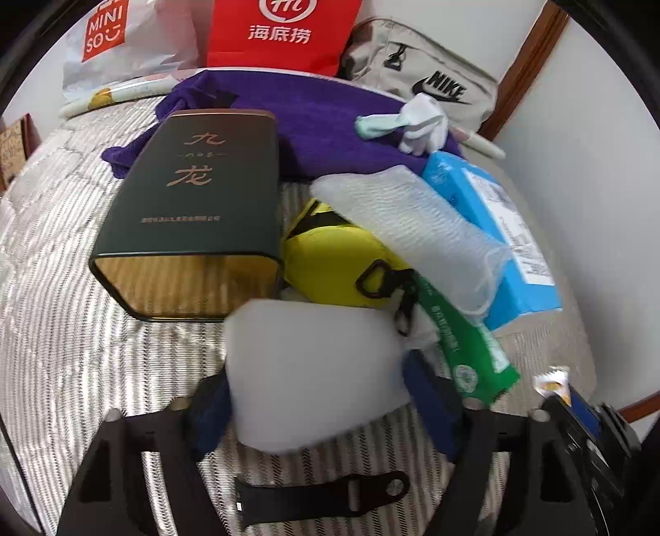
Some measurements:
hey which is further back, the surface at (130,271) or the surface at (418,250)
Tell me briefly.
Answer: The surface at (418,250) is further.
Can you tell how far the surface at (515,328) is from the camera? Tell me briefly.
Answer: Roughly 0.156 metres.
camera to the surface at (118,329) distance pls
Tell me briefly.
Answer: It's 0.105 metres away.
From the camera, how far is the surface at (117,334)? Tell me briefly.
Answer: Somewhere near 0.104 metres.
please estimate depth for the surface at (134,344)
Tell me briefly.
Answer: I'd say 0.105 metres.
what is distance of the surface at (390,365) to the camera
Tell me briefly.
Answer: Close to 0.102 metres.
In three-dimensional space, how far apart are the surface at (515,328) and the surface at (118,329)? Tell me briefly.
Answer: Around 0.270 metres, point to point.
